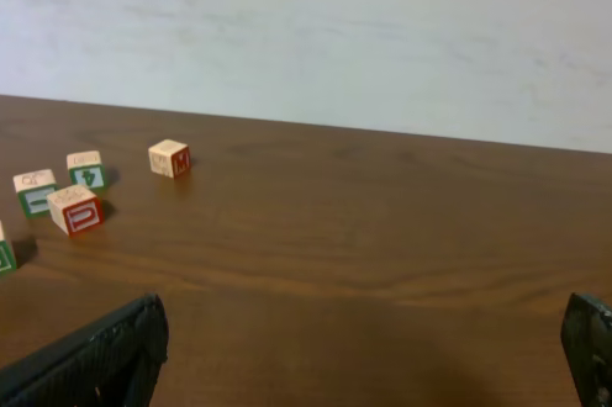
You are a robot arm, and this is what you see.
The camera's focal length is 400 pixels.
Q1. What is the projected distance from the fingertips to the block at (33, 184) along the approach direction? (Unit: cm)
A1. 25.5

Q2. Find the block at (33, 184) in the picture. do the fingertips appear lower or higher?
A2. lower

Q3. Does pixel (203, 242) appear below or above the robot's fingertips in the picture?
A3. above

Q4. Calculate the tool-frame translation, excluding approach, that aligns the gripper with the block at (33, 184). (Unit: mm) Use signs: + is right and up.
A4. [-298, -80]

